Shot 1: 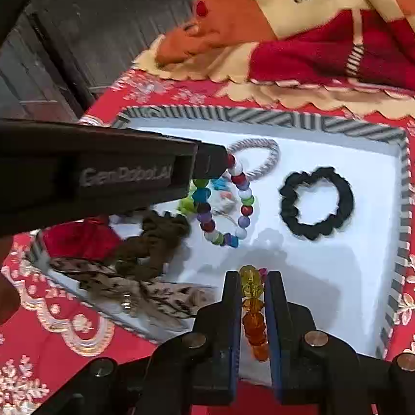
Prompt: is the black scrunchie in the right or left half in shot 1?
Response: right

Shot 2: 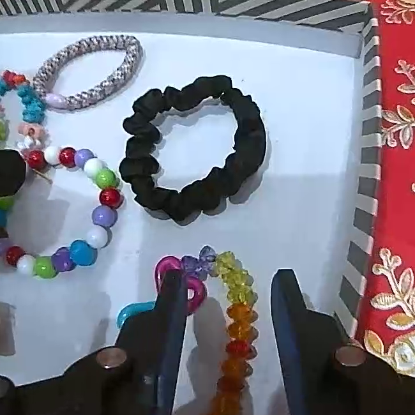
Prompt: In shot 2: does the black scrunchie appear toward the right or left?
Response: left

